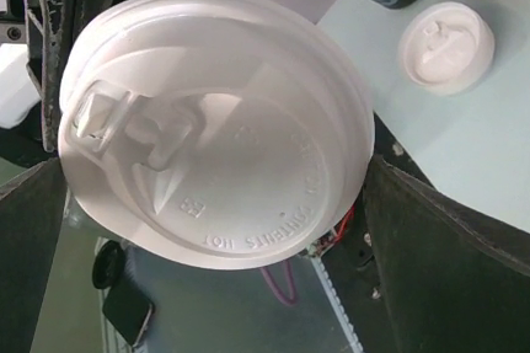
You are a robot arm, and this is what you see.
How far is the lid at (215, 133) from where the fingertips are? Approximately 23 millimeters
